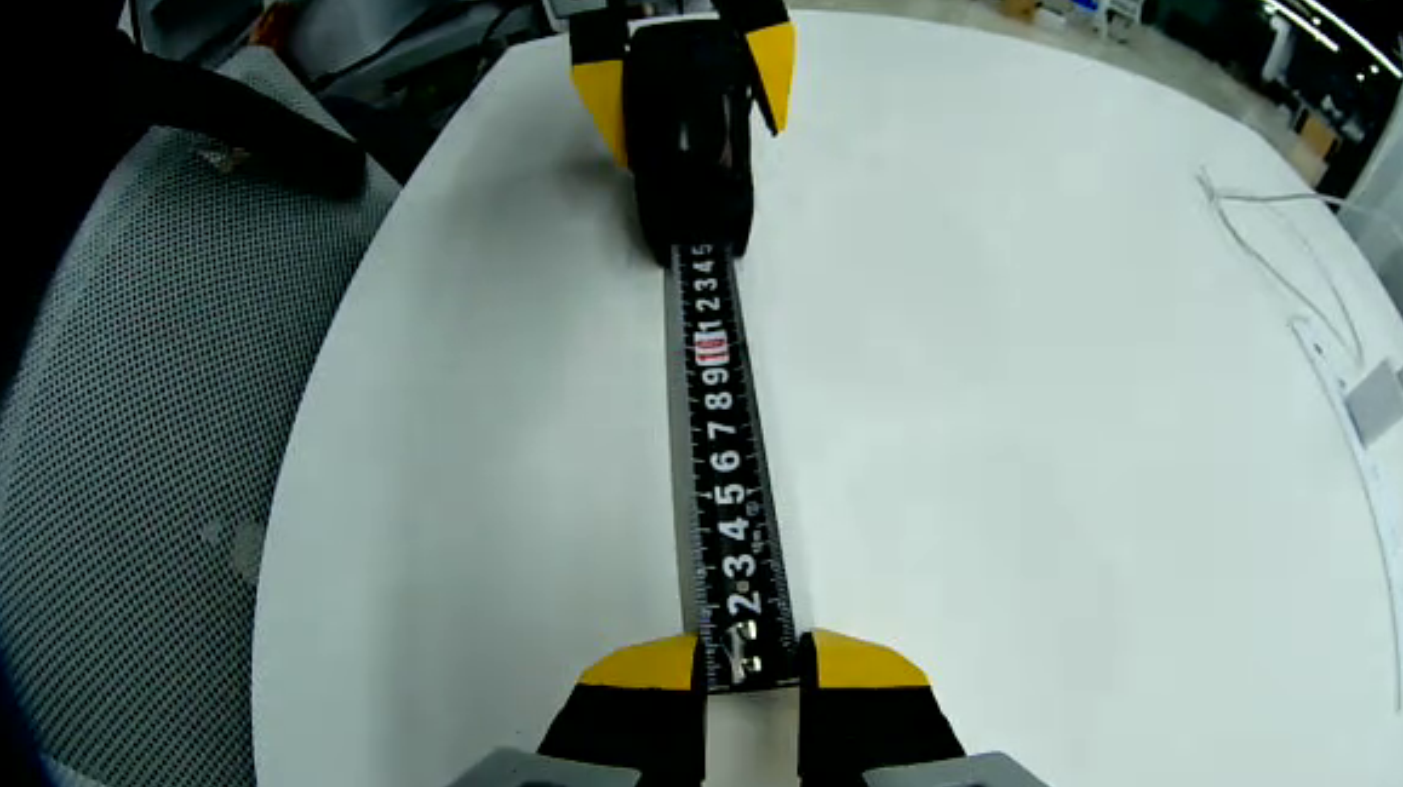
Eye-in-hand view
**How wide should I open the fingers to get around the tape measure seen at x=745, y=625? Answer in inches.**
0.9 inches

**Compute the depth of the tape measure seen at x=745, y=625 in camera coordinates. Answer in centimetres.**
Somewhere near 11.4 centimetres.

